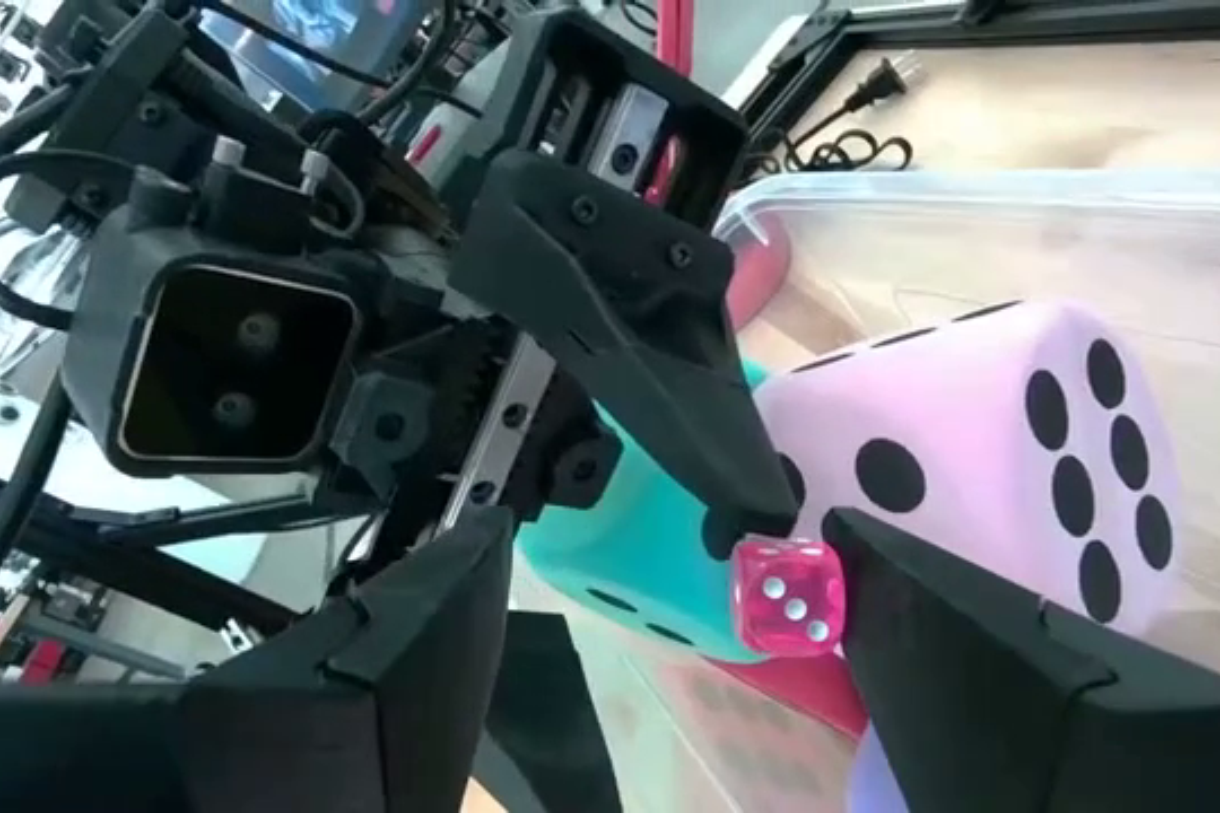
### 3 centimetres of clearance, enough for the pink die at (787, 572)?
Yes.

